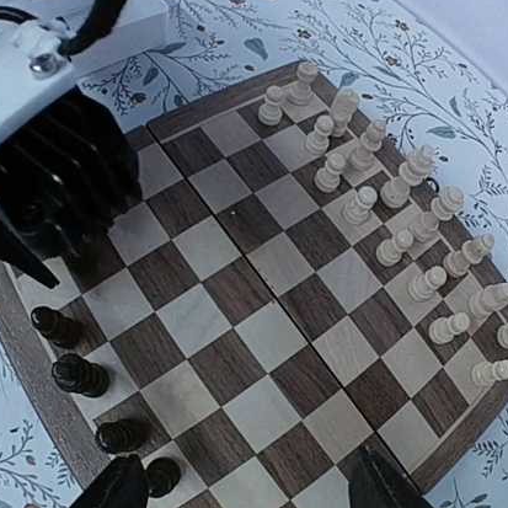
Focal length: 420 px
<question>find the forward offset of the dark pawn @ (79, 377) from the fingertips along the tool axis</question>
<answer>6.1 centimeters</answer>
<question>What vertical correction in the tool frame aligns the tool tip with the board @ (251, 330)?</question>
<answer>4.0 centimeters down</answer>
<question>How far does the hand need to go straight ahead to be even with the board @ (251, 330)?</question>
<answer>12.2 centimeters</answer>
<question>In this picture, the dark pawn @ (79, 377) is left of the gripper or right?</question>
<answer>left</answer>
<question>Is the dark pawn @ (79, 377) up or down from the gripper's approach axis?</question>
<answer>down</answer>
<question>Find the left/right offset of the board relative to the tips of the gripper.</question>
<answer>0.5 centimeters right</answer>
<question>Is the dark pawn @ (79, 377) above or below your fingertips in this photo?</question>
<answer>above</answer>
